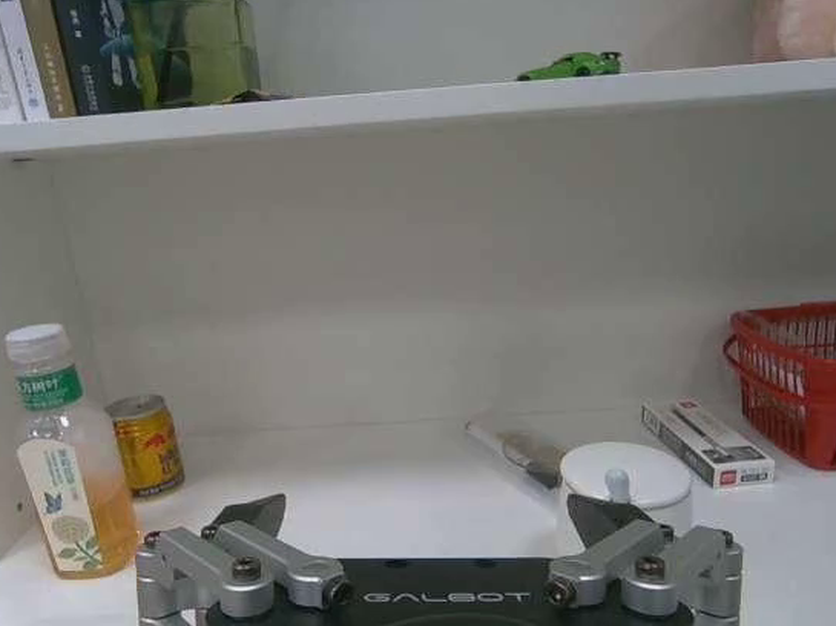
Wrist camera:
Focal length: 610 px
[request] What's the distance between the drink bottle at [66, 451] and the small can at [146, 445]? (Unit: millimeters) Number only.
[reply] 130
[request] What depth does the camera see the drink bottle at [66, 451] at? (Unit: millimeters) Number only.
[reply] 450
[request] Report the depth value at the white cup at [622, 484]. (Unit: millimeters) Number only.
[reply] 361
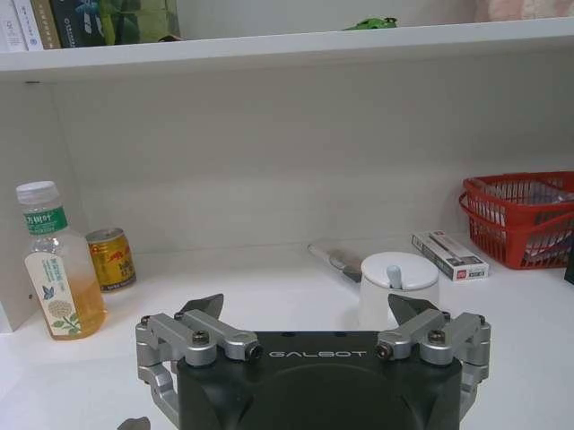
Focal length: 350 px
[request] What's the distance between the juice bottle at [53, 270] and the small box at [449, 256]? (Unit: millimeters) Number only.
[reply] 566
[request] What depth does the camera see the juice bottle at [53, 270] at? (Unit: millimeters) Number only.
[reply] 424
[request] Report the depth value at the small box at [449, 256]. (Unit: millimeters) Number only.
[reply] 571
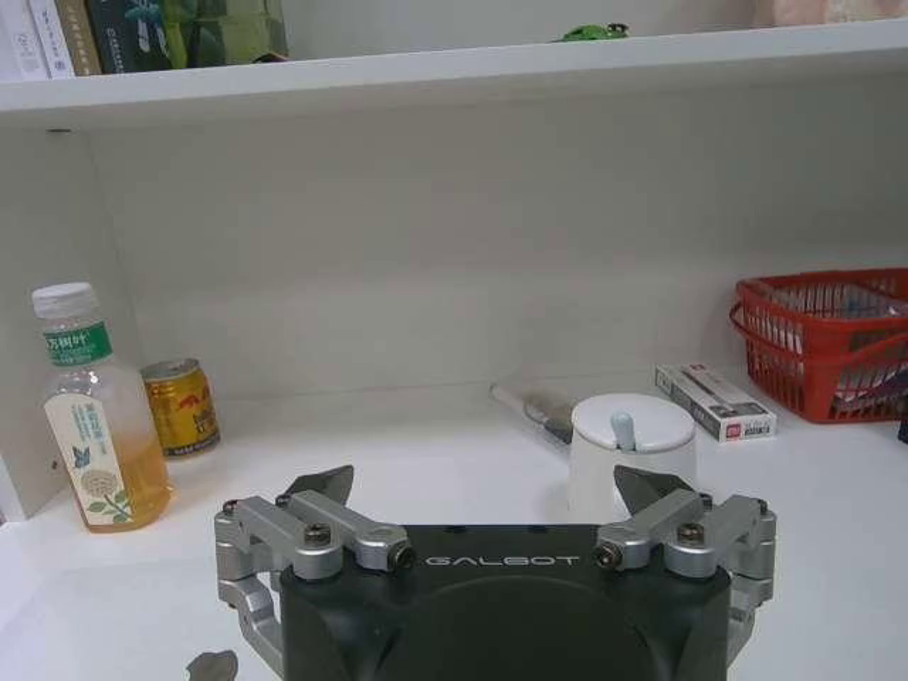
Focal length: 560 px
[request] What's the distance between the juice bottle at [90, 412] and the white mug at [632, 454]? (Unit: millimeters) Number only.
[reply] 402
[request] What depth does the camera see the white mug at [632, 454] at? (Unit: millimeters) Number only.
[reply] 364
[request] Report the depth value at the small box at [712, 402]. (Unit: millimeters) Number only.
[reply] 569
